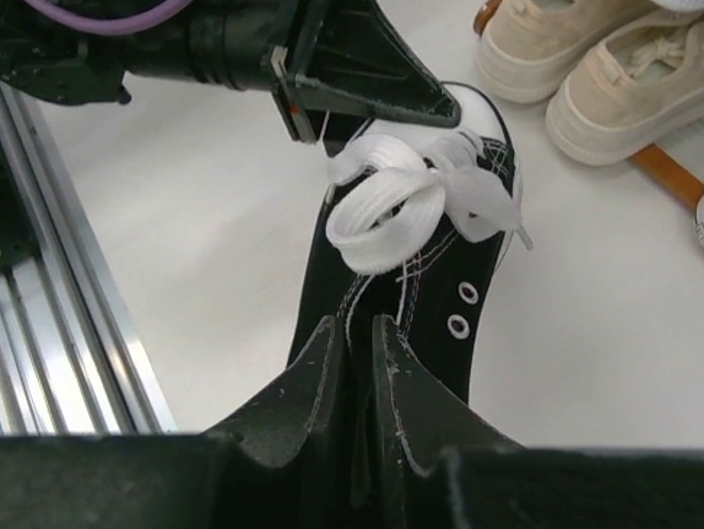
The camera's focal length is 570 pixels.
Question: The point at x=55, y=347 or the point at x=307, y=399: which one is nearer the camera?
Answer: point at x=307, y=399

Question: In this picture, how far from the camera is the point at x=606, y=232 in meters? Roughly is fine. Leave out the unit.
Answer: 0.47

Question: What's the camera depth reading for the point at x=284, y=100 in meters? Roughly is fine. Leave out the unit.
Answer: 0.30

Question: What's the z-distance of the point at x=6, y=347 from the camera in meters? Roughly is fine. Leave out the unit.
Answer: 0.51

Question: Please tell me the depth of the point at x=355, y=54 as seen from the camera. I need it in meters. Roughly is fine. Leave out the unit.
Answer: 0.29

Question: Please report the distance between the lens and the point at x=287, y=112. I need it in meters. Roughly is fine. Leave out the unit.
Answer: 0.31

